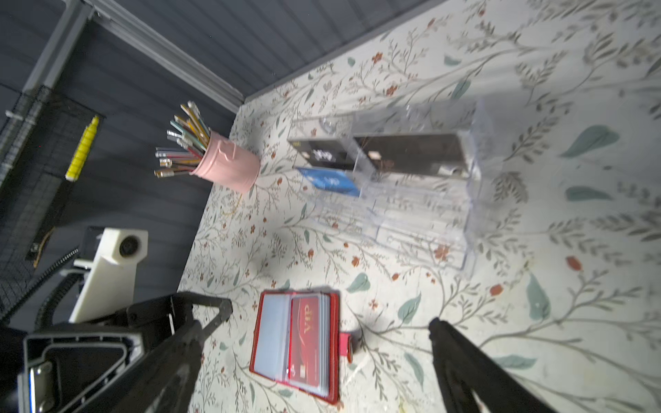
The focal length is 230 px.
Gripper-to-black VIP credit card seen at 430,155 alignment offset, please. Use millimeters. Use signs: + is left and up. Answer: -78, 42
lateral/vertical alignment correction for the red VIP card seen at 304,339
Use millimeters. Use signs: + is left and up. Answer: 21, -177
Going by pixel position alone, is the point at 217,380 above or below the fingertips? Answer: below
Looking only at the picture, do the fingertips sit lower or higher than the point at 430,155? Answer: lower
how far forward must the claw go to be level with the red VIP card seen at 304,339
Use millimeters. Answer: 121
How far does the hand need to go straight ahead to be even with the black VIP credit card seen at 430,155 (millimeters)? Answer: 101
